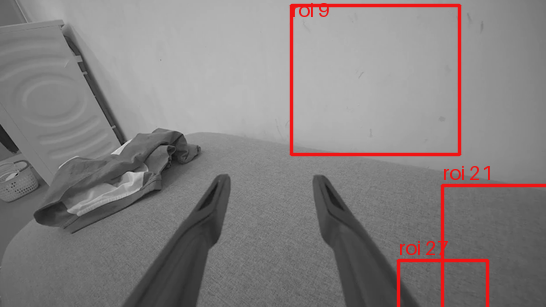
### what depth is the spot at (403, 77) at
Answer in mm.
396

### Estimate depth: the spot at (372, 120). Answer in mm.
469

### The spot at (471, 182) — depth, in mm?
299

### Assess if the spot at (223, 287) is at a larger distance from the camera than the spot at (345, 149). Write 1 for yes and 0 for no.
0

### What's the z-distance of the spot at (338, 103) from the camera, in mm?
498

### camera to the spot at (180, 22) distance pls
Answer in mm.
671

